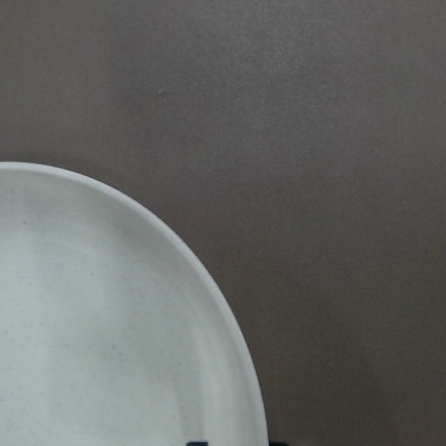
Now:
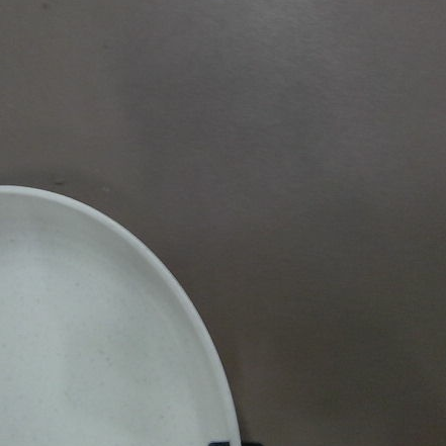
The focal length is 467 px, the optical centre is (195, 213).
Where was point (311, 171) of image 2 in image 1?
[191, 145]
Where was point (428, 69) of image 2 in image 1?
[316, 44]
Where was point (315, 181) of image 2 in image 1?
[193, 156]
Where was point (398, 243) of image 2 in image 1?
[270, 224]
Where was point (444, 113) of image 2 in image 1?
[327, 92]
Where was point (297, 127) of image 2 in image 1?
[181, 99]
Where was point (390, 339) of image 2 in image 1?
[253, 324]
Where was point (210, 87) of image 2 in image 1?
[97, 51]
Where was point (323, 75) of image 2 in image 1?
[211, 45]
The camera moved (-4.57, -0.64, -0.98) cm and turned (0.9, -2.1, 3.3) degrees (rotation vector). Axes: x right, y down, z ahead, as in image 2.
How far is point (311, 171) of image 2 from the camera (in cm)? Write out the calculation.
Match in image 1: (191, 145)
Lens distortion: small
Without the rotation = (191, 145) rotated by (-0.9, 2.1, -3.3) degrees = (204, 152)
Disparity in x = 204 - 311 = -107 px
Pixels from centre = 204 - 195 = 9 px
Depth = (focal length × move right - pixels from centre × move ahead) / disparity = (467 × (-4.57) - 9 × (-0.98)) / (-107) = (-2134.19 - (-8.82)) / (-107) = -2125.37 / (-107) = 19.9 cm
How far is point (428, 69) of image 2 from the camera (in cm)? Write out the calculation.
Match in image 1: (316, 44)
Lens distortion: small
Without the rotation = (316, 44) rotated by (-0.9, 2.1, -3.3) degrees = (324, 43)
Disparity in x = 324 - 428 = -104 px
Pixels from centre = 324 - 195 = 129 px
Depth = (focal length × move right - pixels from centre × move ahead) / disparity = (467 × (-4.57) - 129 × (-0.98)) / (-104) = (-2134.19 - (-126.42)) / (-104) = -2007.77 / (-104) = 19.3 cm
